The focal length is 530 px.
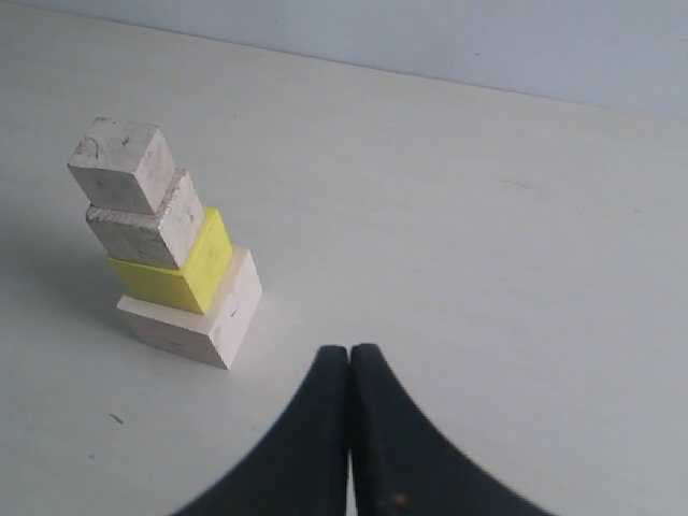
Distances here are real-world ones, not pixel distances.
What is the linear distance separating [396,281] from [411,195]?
10.8 cm

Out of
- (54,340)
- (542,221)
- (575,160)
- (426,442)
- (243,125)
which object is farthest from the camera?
(243,125)

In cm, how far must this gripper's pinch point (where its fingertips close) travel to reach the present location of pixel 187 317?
31.6

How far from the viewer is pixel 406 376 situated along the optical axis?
460mm

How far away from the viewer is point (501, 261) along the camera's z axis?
0.522 metres

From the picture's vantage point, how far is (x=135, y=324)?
43.8cm

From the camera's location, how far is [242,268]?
0.438 metres

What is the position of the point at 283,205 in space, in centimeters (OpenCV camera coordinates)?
(-6.3, -3.3, 57.1)

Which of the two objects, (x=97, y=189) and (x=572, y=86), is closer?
(x=97, y=189)

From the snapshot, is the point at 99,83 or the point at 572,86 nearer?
the point at 572,86

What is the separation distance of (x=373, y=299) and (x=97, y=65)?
50.2 centimetres

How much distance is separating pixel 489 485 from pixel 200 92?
67.4 centimetres

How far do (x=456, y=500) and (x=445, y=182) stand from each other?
0.535 metres

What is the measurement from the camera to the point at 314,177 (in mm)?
591

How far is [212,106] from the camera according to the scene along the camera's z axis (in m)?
0.659

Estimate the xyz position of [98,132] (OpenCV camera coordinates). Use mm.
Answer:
(-142, -61, 312)

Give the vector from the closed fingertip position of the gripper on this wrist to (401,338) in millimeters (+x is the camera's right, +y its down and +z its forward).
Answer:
(52, 59, 360)

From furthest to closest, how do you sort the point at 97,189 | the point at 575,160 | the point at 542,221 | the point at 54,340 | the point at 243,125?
the point at 243,125 → the point at 575,160 → the point at 542,221 → the point at 54,340 → the point at 97,189

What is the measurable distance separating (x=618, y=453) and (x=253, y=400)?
0.296 metres

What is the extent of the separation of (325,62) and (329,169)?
0.183 metres

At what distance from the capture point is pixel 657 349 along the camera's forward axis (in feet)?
1.529

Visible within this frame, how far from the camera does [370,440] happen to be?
80 millimetres

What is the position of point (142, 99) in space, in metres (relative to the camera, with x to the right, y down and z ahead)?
(-0.251, -0.172, 0.671)

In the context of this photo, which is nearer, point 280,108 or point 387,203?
point 387,203

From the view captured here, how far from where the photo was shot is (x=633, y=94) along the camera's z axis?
1.995 ft

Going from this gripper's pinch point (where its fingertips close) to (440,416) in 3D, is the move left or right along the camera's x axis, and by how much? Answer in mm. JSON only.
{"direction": "right", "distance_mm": 80}

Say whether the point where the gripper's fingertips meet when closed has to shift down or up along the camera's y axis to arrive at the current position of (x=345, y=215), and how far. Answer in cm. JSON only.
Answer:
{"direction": "up", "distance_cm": 5.6}
